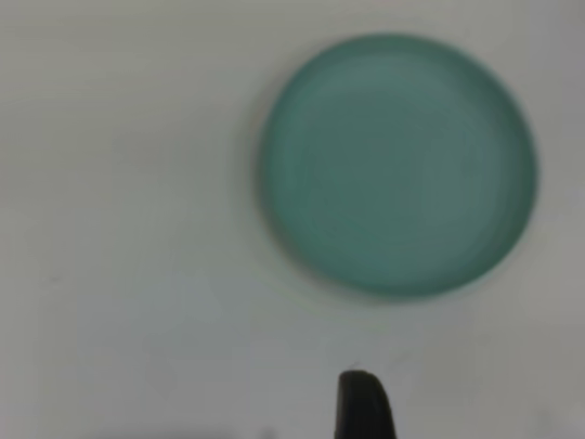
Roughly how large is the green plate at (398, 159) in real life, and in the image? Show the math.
True span ~ 19.8 cm
Opposite edges: (267, 123), (531, 207)
Apparent span = sqrt((531 - 267)**2 + (207 - 123)**2) = 277 px
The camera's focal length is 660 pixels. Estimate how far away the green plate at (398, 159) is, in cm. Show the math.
Depth = focal length * true span / apparent span = 660 * 19.8 / 277 = 47.2 cm
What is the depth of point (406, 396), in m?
0.453
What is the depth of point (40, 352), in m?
0.446
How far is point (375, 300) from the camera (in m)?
0.468
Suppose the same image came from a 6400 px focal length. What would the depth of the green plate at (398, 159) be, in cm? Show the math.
Depth = focal length * true span / apparent span = 6400 * 19.8 / 277 = 457.5 cm
